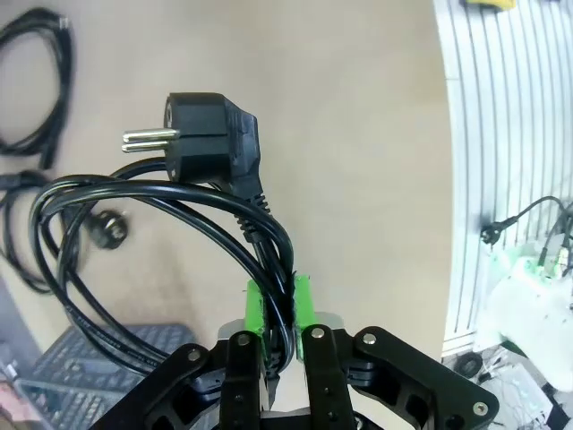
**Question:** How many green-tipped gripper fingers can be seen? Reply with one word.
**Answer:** Two

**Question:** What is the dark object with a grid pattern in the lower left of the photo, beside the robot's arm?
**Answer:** It looks like a dark grey plastic basket or crate with a grid of holes.

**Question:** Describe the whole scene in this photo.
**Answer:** A black gripper with green fingertips holds a looped black power cord above a plain beige surface. More black cables lie on the left, next to a dark gridded container at the lower left. On the right is a pale striped surface with another black plug and some white items near it.

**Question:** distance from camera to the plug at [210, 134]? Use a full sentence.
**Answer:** The picture puts the plug at [210, 134] at a depth of 0.111m.

